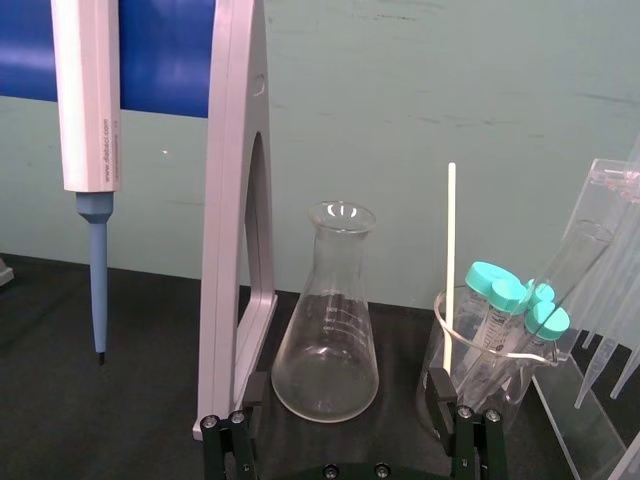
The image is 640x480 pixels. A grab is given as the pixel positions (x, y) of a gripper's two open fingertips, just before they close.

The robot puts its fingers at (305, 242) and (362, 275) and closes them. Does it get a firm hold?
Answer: No

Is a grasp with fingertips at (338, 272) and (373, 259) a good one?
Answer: No

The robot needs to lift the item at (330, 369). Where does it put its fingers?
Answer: [[299, 281], [392, 247]]

